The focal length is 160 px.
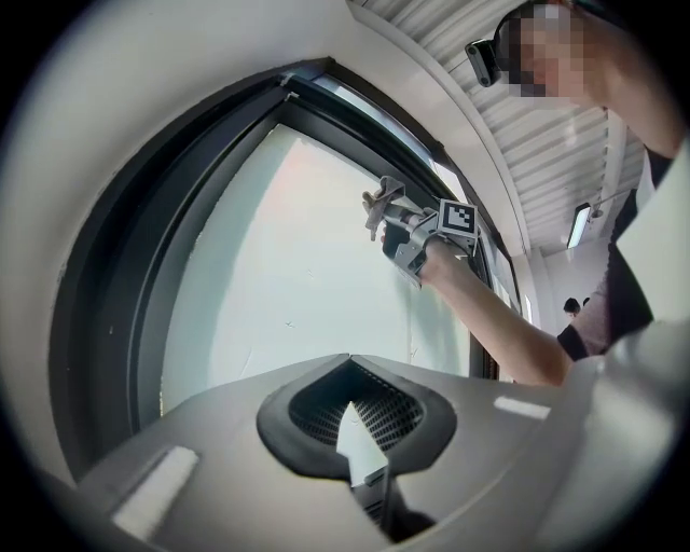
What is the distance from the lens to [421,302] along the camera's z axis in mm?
395

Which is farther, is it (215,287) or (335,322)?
(335,322)

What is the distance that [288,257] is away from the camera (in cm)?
24.1

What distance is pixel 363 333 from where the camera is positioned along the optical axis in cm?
28.1

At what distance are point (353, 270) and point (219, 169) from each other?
25.8cm

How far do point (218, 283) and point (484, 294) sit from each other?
0.380 m

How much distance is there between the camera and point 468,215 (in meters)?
0.214

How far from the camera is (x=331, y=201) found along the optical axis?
0.317 m

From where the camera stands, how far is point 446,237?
23.0 cm

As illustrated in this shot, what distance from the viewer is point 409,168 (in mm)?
386

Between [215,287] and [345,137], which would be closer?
[215,287]

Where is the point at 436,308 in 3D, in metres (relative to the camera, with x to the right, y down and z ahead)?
(0.261, 0.094, 0.429)

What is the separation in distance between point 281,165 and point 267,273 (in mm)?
220

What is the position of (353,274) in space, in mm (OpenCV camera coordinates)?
(15, -4, 300)

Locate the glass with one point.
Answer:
[302,259]

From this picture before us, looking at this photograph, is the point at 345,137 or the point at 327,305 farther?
the point at 345,137

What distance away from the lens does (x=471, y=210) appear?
0.699 feet

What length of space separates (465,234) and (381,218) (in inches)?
5.91
